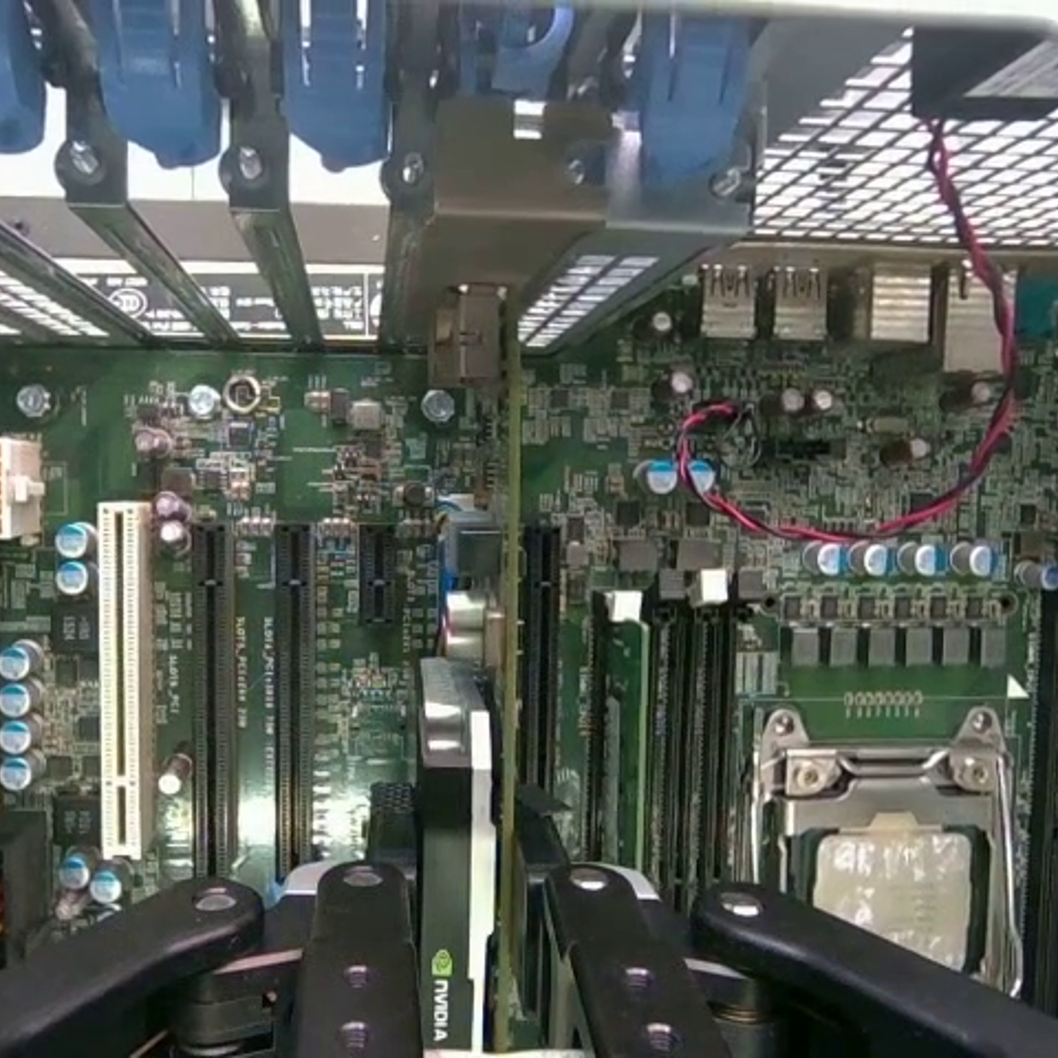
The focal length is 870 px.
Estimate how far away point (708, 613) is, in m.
0.22
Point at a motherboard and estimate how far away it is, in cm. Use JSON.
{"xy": [805, 717], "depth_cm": 22.8}
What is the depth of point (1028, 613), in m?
0.23
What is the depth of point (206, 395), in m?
0.22
